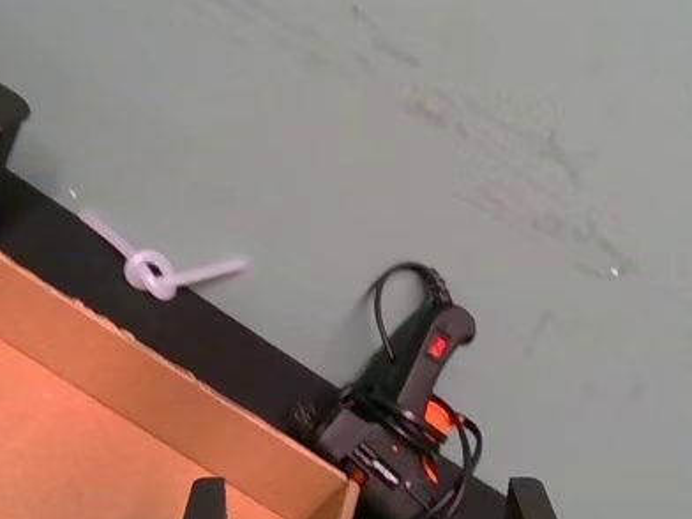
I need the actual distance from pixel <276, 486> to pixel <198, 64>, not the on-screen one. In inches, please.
8.1in.

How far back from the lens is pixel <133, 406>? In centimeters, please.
30.2cm.

